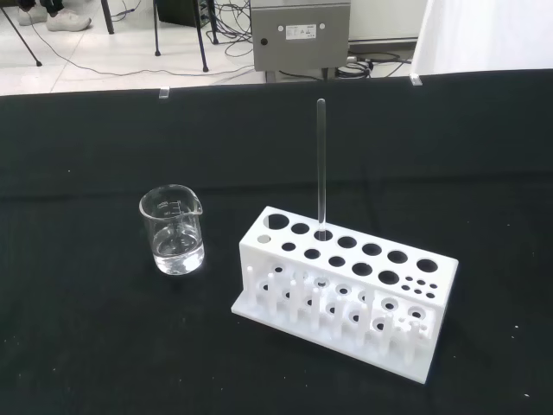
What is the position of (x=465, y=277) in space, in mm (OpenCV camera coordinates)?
(231, 87, 661)

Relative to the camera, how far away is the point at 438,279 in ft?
1.781

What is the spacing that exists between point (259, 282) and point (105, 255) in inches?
8.92

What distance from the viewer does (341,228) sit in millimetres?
605

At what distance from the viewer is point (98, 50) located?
2.992m

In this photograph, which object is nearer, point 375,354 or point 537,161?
point 375,354

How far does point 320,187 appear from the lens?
56.6 cm

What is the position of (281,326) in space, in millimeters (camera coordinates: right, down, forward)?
(2, 136, 606)

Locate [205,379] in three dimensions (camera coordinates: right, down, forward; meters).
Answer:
(-0.078, 0.182, 0.561)

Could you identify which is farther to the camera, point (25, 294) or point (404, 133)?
point (404, 133)

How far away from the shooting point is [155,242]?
64.3 centimetres

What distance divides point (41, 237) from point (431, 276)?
521 millimetres

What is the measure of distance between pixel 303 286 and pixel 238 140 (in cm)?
39.7

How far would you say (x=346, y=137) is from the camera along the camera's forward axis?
0.911 m

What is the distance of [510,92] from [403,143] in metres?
0.284

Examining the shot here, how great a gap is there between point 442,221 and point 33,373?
0.545 meters

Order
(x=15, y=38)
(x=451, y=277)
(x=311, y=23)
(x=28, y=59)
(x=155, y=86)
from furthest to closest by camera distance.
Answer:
(x=15, y=38), (x=28, y=59), (x=155, y=86), (x=311, y=23), (x=451, y=277)

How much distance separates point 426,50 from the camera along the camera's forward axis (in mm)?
1961

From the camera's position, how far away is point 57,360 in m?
0.584

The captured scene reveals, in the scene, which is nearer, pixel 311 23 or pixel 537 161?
pixel 537 161

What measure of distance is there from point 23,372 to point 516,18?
54.50 inches

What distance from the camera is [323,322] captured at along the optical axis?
0.597 m

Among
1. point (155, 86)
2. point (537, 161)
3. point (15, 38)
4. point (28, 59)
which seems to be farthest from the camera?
point (15, 38)
